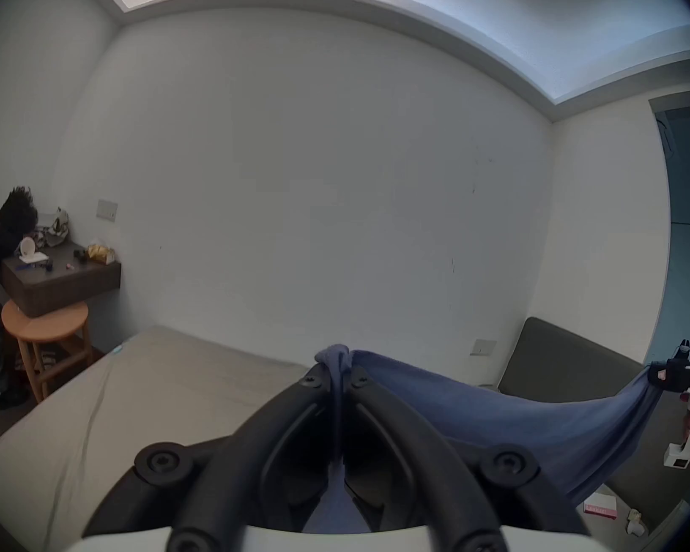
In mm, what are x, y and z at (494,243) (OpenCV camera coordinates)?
(779, -160, 1096)

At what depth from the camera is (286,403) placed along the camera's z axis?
76 millimetres

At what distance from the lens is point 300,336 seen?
3.416ft

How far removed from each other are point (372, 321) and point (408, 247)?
365 millimetres

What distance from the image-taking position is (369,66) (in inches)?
34.07

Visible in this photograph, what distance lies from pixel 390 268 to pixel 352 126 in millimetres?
651

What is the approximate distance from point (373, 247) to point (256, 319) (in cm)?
59.8

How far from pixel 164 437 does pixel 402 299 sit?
104.0 centimetres

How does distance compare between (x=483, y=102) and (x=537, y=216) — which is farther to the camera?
(x=537, y=216)

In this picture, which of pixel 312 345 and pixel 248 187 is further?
pixel 312 345

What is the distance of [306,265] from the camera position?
0.992 metres

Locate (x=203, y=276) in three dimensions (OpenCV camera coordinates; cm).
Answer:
(-62.1, 0.8, 94.0)

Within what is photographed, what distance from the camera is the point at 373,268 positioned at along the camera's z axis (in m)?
1.032

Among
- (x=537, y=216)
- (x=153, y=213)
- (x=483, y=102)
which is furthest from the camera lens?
(x=537, y=216)

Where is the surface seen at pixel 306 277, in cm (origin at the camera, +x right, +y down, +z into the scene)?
(-16.0, 0.5, 99.9)

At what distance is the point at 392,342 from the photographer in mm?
1104

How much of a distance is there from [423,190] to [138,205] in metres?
1.355

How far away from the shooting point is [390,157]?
959 mm

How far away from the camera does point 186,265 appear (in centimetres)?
92.1

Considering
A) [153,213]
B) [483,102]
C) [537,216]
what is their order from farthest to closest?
[537,216]
[483,102]
[153,213]

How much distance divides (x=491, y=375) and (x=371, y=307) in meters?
0.950

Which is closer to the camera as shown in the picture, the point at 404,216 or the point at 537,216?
the point at 404,216

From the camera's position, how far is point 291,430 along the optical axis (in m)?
0.065
